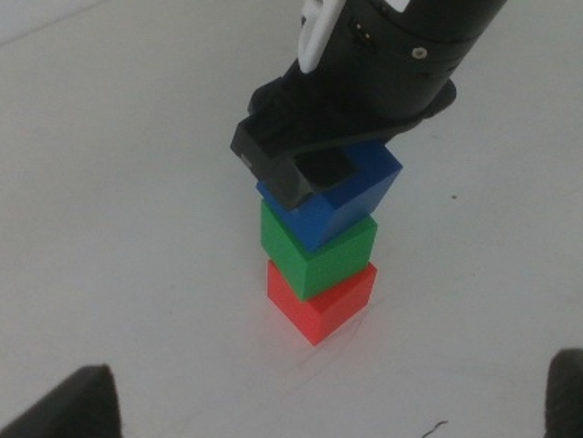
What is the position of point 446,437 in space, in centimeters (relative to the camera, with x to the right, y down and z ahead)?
(9.8, 13.8, 43.6)

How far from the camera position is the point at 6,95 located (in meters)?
0.62

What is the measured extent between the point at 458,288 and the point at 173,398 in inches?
8.32

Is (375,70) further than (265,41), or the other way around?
(265,41)

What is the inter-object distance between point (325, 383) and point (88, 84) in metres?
0.34

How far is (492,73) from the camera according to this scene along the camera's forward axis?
0.62 m

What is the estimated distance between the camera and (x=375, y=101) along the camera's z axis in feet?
0.97

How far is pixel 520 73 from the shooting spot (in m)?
0.62

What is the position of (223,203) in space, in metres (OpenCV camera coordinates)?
(-0.053, -0.012, 0.545)

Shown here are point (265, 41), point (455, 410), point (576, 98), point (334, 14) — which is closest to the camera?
point (334, 14)

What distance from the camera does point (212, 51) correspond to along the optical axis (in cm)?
64.6

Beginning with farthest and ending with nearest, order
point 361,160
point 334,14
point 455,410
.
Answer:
point 455,410
point 361,160
point 334,14

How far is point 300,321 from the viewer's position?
0.46 meters

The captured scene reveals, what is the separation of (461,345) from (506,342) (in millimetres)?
31

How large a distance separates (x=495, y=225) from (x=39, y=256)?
340 millimetres

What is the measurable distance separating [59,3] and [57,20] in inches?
0.84

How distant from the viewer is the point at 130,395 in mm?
455

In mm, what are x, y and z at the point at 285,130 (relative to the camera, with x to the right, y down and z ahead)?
(-3, -38, 301)

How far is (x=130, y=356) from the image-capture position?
47.2 cm

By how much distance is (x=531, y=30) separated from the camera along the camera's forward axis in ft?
2.15

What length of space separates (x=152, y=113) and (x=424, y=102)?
1.153 ft

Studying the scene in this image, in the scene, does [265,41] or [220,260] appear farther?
[265,41]

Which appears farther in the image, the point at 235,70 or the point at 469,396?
the point at 235,70
